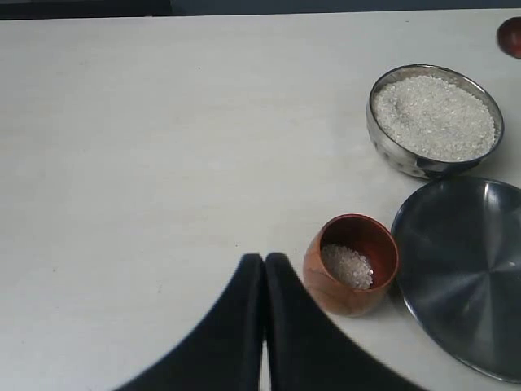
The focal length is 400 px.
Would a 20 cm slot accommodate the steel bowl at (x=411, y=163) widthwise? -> yes
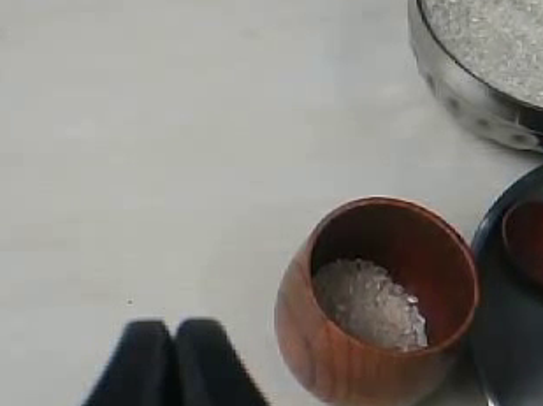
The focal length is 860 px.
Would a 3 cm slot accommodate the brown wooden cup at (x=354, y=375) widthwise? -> no
